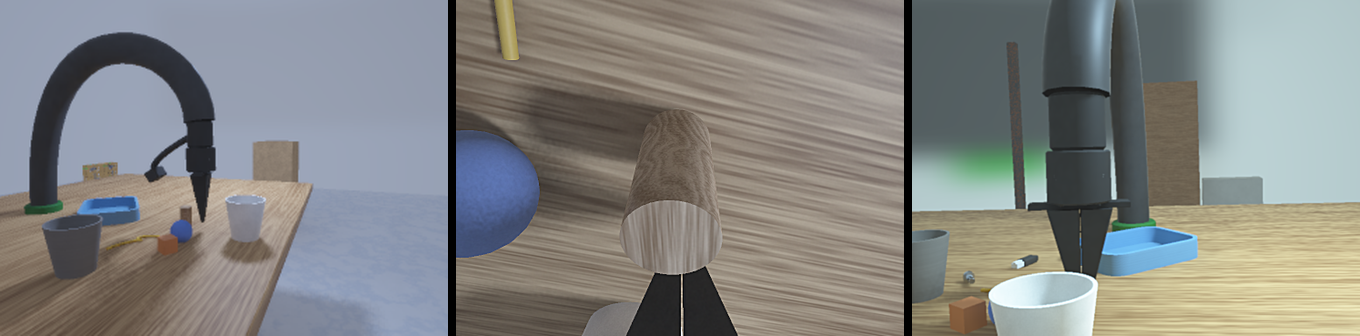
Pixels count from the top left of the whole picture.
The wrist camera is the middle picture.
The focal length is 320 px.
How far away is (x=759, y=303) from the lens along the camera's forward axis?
0.175 meters

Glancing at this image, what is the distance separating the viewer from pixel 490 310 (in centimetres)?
18.4

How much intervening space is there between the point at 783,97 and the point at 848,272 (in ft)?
0.330

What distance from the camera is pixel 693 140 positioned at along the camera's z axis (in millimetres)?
98

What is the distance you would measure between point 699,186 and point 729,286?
0.350ft

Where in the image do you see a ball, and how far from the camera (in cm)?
(463,193), 9.1 cm

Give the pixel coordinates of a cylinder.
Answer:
(673, 198)

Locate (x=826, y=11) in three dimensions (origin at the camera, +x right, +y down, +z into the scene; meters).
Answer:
(0.044, -0.047, 0.098)

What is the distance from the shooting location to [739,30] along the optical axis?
0.101 metres

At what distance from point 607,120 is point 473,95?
0.047 m

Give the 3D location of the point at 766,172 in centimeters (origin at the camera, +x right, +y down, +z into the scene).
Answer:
(3.5, 0.2, 12.9)

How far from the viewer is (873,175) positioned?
5.07 inches

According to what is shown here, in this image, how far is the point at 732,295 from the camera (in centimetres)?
17.1

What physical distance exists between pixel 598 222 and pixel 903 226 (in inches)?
5.32

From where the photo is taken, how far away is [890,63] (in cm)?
10.5

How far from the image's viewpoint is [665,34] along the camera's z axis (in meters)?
0.102
